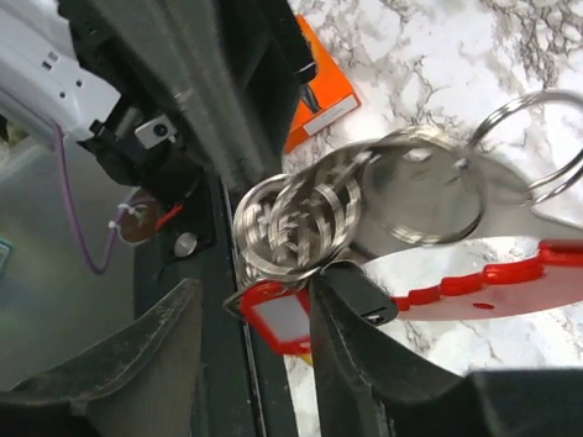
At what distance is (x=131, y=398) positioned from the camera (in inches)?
2.81

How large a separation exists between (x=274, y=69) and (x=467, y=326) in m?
0.257

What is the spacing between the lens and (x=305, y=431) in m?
0.373

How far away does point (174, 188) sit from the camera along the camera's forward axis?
0.548 metres

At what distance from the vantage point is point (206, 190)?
55.4 cm

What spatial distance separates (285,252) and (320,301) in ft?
0.052

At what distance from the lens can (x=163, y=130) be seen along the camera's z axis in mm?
205

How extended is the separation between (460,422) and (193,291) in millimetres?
100

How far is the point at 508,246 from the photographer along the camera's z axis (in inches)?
14.65

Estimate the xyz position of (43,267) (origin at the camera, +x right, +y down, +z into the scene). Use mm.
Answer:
(-338, 66, 646)

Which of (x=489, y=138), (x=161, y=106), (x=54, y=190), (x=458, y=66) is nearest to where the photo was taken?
(x=161, y=106)

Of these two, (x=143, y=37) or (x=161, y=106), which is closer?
(x=143, y=37)

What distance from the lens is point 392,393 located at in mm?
64

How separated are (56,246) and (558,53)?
2.071 ft

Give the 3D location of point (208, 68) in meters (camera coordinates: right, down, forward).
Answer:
(-0.023, -0.041, 0.133)

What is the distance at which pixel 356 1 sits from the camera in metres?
0.608

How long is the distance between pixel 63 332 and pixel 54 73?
30.6cm

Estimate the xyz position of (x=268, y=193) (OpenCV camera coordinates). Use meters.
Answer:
(-0.006, -0.007, 0.126)

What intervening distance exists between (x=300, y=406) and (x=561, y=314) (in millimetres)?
203

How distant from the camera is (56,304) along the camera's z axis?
1.946 ft

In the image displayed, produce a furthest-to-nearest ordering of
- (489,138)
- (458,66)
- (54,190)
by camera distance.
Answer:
(54,190)
(458,66)
(489,138)

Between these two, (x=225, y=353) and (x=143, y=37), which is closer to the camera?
(x=143, y=37)

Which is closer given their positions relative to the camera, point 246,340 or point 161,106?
point 161,106
